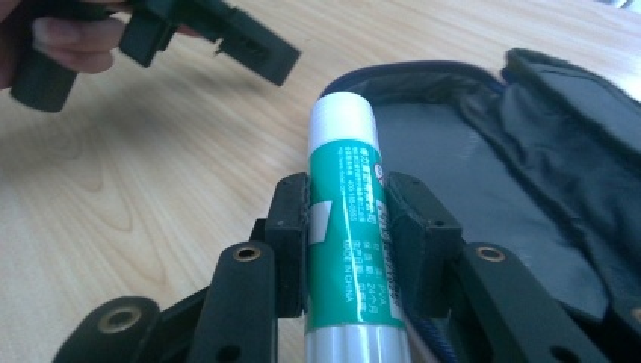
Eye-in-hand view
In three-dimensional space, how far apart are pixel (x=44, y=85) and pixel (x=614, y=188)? Roughly 30.1 cm
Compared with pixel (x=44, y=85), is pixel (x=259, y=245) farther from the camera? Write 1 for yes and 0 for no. 0
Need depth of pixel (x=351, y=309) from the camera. Roughly 7.3 cm
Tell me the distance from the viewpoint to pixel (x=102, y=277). Roughly 15.9 cm
